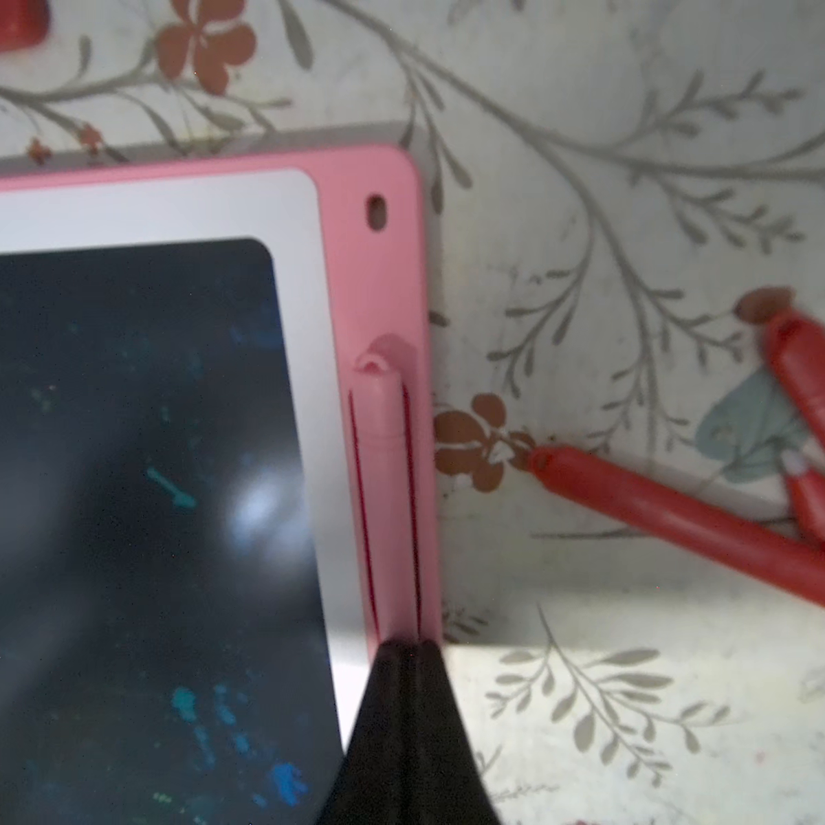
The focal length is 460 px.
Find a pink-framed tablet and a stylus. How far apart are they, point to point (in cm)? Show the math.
Pink-framed tablet: pixel (79, 359), depth ~ 8.3 cm
Stylus: pixel (377, 382), depth ~ 7.6 cm
Difference in the image plane ~ 5.4 cm
Depth difference = 8.3 - 7.6 = 0.7 cm
Straight-line distance = sqrt(difference in the image plane**2 + depth difference**2) = sqrt(5.4**2 + 0.7**2) = 5.4 cm
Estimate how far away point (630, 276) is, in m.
0.07
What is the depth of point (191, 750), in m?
0.11
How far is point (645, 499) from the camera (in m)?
0.08
